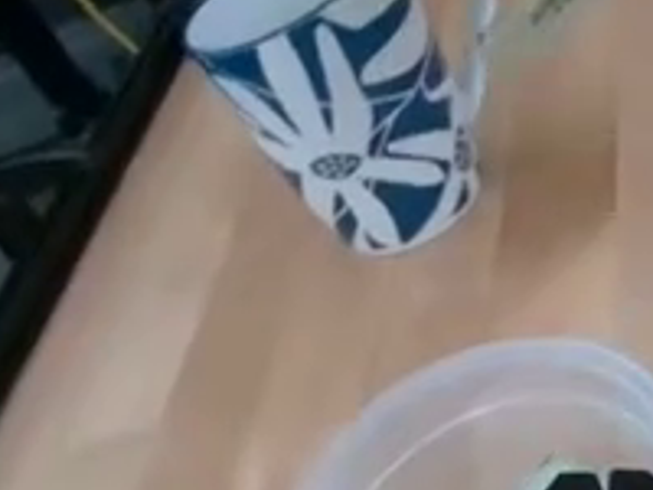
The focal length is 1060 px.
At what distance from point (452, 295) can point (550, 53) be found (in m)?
0.158

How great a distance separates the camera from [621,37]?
470mm

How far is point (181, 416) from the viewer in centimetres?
41.8

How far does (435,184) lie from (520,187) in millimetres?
38

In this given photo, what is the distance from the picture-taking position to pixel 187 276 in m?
0.500

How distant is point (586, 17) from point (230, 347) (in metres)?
0.228

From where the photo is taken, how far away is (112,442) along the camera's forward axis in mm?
428

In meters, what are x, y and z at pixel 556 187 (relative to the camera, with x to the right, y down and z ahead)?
(0.091, -0.022, 0.410)

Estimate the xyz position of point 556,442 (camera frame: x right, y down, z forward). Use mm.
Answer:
(63, 54, 280)

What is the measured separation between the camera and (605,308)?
1.120 ft

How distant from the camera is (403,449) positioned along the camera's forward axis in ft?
0.922

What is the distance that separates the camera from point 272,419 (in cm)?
38.7

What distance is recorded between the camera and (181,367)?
445mm

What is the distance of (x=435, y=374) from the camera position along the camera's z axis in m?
0.282

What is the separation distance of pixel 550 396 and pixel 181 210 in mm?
319

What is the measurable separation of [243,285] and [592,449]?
22.6 centimetres

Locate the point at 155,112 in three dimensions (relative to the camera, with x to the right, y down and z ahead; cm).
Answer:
(-10.1, -7.9, 67.7)
